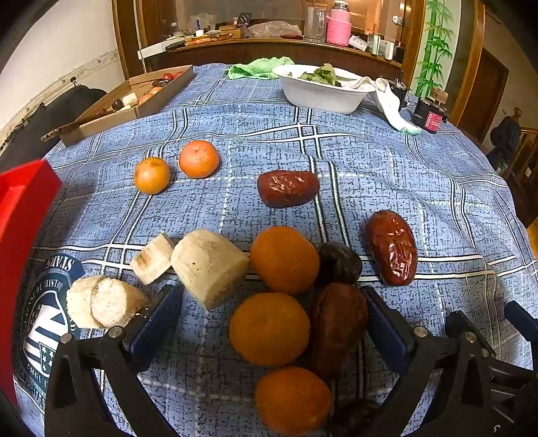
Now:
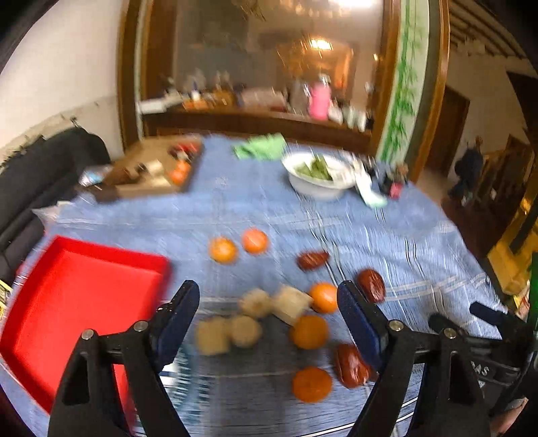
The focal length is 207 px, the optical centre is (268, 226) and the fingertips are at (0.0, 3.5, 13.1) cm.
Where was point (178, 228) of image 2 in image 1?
[123, 155]
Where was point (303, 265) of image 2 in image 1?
[266, 194]
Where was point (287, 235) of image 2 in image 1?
[259, 150]
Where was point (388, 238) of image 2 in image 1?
[424, 175]
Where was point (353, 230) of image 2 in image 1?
[369, 152]
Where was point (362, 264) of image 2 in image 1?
[380, 204]
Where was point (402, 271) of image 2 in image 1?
[446, 228]
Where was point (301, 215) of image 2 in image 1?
[288, 127]
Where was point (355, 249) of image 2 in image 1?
[369, 178]
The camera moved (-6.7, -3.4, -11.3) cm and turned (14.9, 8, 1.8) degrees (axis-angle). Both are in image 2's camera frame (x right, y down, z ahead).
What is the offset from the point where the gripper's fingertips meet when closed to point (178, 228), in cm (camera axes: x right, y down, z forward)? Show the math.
Match in image 1: (123, 155)
Lens distortion: too large to triangulate
Depth ≈ 29.1 cm
Right of the camera ≈ -13.5 cm
Down from the camera ≈ 0.3 cm
Offset = (right, down, depth) - fingertips = (-13.5, 0.3, 29.1) - (0.0, 3.5, 13.1) = (-13.5, -3.2, 16.0) cm
Between the fingers? no
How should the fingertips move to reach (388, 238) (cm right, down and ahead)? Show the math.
Match in image 1: (424, 175)
Lens distortion: too large to triangulate
Depth ≈ 29.9 cm
Right of the camera ≈ 19.7 cm
Down from the camera ≈ 2.0 cm
Offset = (right, down, depth) - fingertips = (19.7, 2.0, 29.9) - (0.0, 3.5, 13.1) = (19.7, -1.5, 16.8) cm
Between the fingers? no
